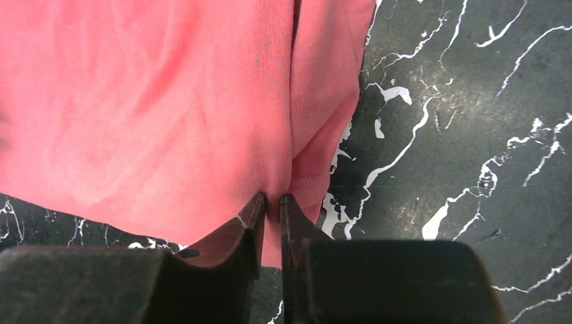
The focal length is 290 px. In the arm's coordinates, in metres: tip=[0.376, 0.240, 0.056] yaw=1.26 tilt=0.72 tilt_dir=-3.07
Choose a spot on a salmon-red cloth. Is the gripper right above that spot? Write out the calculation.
Salmon-red cloth: at (177, 101)
Going straight down, the gripper lands at: (292, 180)
Gap right in the picture ≈ -0.058 m
Gap up in the picture ≈ 0.049 m
Picture right, in the arm's axes = (cos(yaw), sin(yaw)) = (cos(1.26), sin(1.26)) = (0.306, 0.952)
Picture up, in the arm's axes = (-sin(yaw), cos(yaw)) = (-0.952, 0.306)
Move = gap right × picture right + gap up × picture up = -0.058 × (0.306, 0.952) + 0.049 × (-0.952, 0.306) = (-0.064, -0.040) m
Target = tip + move = (0.376, 0.240) + (-0.064, -0.040) = (0.312, 0.200) m
Distance to move = √((-0.064)² + (-0.040)²) = 0.075 m
Lined up (within 0.02 m)? 0.075 ≥ 0.02, so no
